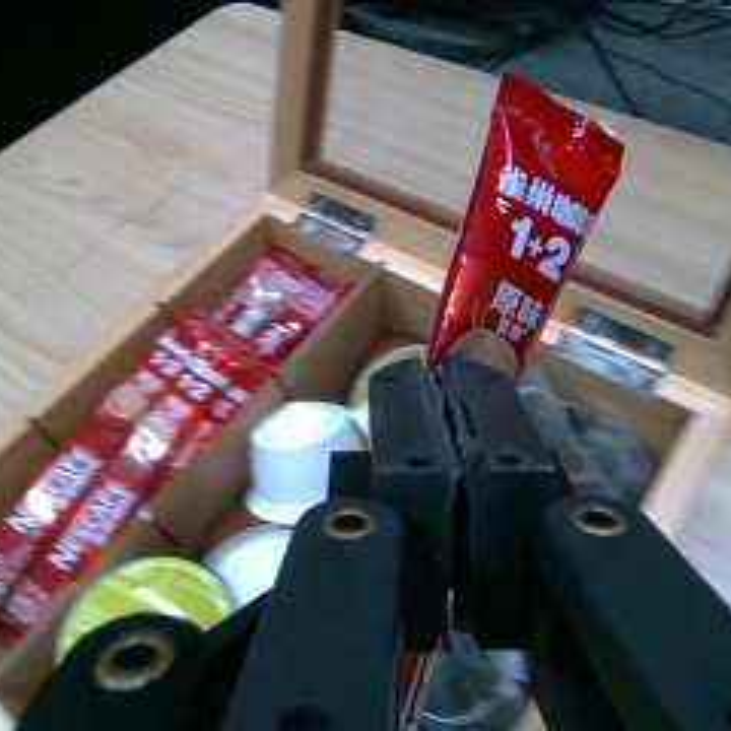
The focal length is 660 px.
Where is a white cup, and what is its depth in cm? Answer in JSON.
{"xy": [306, 430], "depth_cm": 24.2}
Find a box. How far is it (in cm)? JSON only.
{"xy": [677, 354], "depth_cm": 23.7}
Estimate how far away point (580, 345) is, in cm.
25.2
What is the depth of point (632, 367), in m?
0.24
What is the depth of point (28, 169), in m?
0.48
